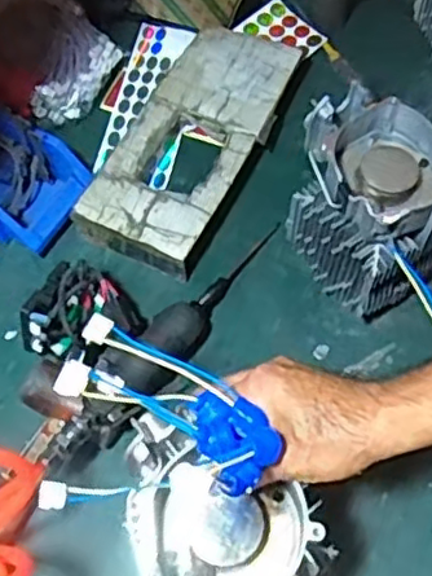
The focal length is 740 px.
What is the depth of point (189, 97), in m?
0.854
